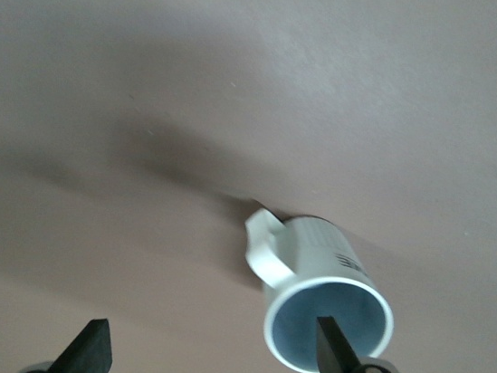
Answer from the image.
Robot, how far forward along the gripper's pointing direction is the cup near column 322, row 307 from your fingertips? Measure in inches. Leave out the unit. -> 4.9
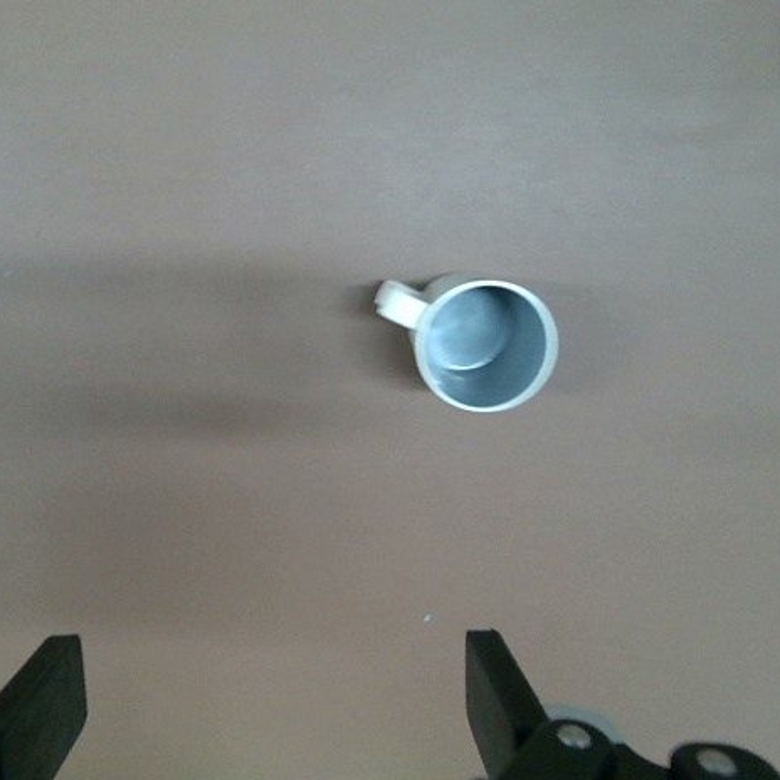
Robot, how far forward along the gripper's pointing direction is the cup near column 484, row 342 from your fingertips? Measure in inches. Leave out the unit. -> 13.0
